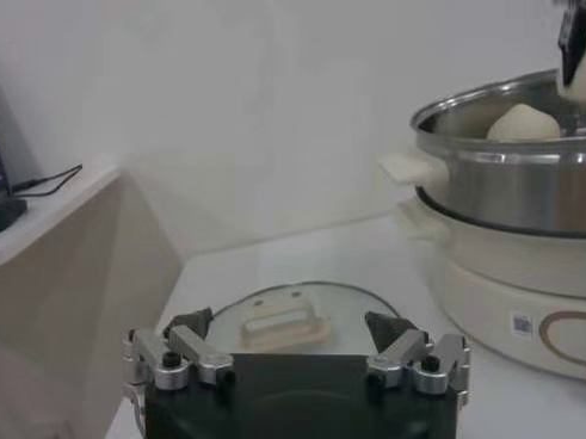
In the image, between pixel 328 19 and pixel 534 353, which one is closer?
pixel 534 353

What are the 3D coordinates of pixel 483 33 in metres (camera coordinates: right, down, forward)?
(0.291, -0.283, 0.610)

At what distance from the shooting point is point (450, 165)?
337 mm

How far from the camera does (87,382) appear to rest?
86.9 centimetres

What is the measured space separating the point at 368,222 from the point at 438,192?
33.8cm

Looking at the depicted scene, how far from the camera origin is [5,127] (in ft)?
2.174

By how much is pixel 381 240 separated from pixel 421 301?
0.171m

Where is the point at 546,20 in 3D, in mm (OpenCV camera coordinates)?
(377, -296, 600)

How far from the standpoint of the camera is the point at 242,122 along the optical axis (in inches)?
26.01

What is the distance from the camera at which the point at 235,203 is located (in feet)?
2.348

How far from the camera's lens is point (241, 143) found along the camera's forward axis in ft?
2.215

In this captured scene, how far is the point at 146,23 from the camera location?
601 mm

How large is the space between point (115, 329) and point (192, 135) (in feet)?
1.494

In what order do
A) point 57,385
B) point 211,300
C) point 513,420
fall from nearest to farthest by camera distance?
point 513,420 → point 211,300 → point 57,385

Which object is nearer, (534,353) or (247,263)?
(534,353)

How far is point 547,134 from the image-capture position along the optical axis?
0.439m

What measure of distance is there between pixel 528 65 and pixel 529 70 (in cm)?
1.0
